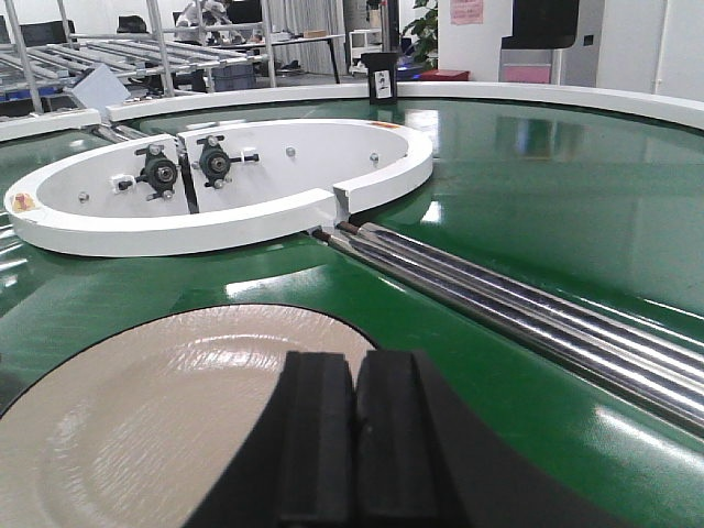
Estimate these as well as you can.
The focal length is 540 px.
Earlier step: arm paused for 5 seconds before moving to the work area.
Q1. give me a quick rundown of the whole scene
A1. A glossy green surface has a flat beige-pink round piece in the foreground and a white curved-rim piece with two dark knob-like fittings behind it. Shiny metal rails run across the right side. The background looks like a workspace with metal racks, a plant and a pink sheet of paper on a white panel.

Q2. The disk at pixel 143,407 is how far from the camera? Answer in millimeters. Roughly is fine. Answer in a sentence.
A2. The depth at the disk at pixel 143,407 is 330 millimeters.

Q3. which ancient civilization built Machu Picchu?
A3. The Inca built Machu Picchu in the 15th century.

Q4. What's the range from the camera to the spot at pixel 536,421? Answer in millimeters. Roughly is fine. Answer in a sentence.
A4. The spot at pixel 536,421 has a depth from the camera of 333 millimeters.

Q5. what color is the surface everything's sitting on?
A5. Shiny dark green

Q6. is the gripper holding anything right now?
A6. No, the fingers don't appear to be holding anything.

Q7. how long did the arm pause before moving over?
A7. 5 seconds

